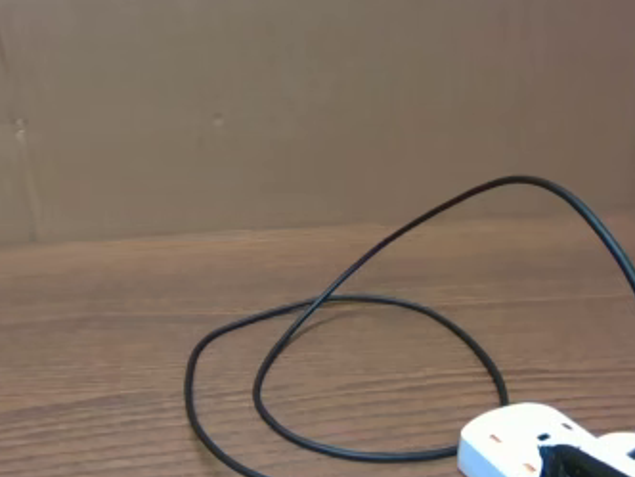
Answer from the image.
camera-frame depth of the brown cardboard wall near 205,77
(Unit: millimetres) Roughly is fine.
Approx. 586mm
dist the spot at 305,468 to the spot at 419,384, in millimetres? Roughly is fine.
Approx. 108mm
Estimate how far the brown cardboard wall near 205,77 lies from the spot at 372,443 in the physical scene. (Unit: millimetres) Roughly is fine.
Approx. 376mm
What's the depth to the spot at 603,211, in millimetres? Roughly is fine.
Approx. 700mm
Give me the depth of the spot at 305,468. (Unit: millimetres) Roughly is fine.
Approx. 346mm
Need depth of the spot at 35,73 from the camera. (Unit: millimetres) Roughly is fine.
Approx. 558mm
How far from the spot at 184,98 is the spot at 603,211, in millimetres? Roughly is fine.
Approx. 455mm
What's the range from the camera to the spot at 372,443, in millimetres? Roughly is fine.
Approx. 368mm
